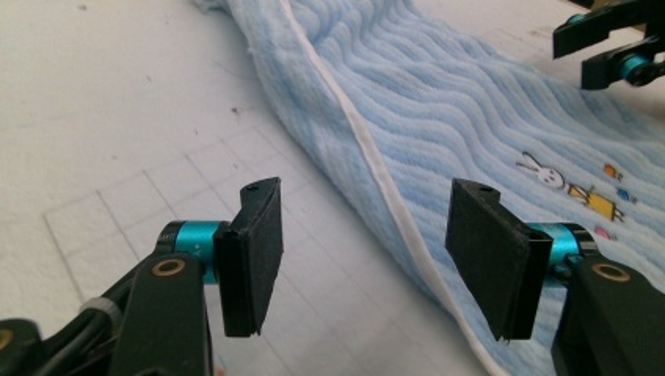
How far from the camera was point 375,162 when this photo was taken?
15.6 cm

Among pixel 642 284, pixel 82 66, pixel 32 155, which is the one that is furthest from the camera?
pixel 82 66

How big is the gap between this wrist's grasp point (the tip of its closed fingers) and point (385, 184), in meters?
0.040

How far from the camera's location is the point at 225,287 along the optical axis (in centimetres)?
7.2

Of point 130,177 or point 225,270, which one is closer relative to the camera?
point 225,270

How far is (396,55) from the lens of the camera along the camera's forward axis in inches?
9.97

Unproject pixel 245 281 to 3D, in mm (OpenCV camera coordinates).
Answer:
(-18, 20, 71)

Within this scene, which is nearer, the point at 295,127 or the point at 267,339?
the point at 267,339

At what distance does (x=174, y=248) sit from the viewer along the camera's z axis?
75 mm

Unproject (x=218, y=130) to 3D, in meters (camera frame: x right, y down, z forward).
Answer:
(-0.060, -0.030, 0.180)

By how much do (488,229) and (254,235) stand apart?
5.5 centimetres

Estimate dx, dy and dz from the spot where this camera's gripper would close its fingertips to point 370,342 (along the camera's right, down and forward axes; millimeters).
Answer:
(4, 48, 9)

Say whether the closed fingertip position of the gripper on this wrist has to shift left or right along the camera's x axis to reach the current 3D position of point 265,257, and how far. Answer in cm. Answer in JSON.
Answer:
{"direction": "left", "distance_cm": 2.6}

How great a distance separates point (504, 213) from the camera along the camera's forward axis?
0.268 ft

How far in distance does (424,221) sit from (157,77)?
0.173 meters

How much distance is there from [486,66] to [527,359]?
211 millimetres

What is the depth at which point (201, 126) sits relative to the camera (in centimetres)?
18.0

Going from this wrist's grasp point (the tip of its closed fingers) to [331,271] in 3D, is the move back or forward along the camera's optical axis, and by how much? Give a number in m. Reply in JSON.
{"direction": "forward", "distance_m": 0.024}

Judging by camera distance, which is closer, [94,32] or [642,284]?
[642,284]

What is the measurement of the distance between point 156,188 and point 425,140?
142mm

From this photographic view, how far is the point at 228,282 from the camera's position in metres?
0.072

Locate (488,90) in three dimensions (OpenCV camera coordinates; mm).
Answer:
(112, -70, 243)

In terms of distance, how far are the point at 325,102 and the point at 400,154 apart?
0.164 feet

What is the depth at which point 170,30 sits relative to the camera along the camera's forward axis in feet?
0.783

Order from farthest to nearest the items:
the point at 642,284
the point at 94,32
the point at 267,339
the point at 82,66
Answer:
the point at 94,32
the point at 82,66
the point at 267,339
the point at 642,284

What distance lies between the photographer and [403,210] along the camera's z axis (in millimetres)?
146

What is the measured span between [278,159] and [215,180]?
0.033 metres
